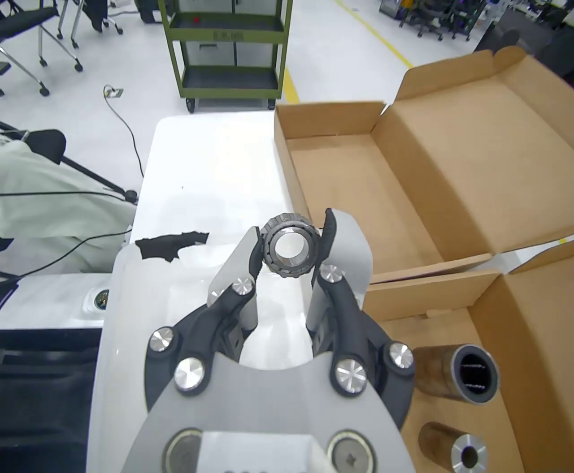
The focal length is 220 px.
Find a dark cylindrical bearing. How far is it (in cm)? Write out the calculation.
Pixel: (284, 224)
Opposite edges: (290, 213), (290, 277)
Size in the image = 277 - 213 = 64 px
Actual size ~ 3.7 cm
Depth = focal length * actual size / size in the image = 220 * 3.7 / 64 = 12.7 cm
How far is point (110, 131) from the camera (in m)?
1.264
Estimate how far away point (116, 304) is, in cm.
17.6
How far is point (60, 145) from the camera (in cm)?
65.3
